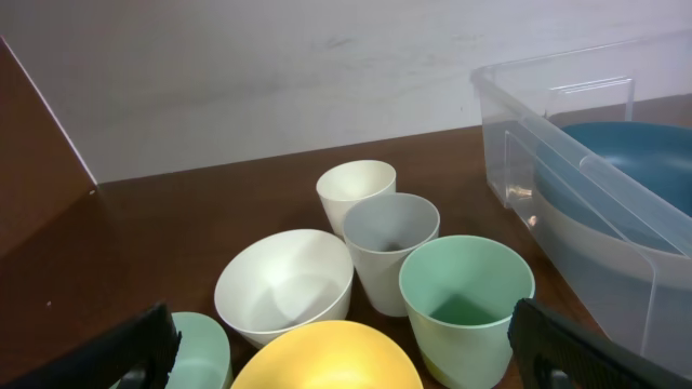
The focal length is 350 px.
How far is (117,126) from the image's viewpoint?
0.633 m

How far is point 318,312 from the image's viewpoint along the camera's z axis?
31.4 cm

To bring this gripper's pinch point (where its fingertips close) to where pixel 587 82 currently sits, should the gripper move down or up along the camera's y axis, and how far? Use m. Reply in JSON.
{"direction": "up", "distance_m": 0.162}

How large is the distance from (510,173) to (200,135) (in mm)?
520

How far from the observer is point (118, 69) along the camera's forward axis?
581 millimetres

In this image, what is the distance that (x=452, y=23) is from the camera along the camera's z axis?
20.49 inches

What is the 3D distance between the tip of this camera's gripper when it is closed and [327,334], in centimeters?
15.8

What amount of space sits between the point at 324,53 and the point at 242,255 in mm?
358

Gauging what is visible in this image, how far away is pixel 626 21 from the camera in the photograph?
1.664 feet

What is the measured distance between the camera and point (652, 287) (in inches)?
7.06

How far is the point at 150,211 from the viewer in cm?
55.1

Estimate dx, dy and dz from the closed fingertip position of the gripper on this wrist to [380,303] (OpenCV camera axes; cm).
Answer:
(2.8, 5.5, 19.4)

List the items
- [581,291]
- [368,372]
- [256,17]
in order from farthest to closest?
[256,17] > [581,291] > [368,372]

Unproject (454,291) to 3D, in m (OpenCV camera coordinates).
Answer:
(0.080, 0.072, 0.263)

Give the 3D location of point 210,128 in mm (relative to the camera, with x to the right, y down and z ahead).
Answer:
(-245, -120, 624)

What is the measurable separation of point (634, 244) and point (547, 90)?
27.3cm

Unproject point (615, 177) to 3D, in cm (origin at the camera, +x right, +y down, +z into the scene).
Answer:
(14.1, -0.9, 18.3)

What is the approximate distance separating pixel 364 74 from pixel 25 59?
568mm

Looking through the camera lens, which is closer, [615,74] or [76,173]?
[615,74]

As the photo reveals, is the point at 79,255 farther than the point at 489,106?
Yes

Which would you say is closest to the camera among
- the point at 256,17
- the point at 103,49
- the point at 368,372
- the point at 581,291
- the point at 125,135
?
the point at 368,372

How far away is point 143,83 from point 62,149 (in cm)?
21.3

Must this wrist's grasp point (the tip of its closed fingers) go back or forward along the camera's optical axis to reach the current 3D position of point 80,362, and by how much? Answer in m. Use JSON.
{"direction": "back", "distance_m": 0.032}

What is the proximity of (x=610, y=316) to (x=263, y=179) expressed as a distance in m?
0.474

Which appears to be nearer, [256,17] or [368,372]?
[368,372]

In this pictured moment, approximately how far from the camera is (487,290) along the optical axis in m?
0.247

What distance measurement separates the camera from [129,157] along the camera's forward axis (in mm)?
663
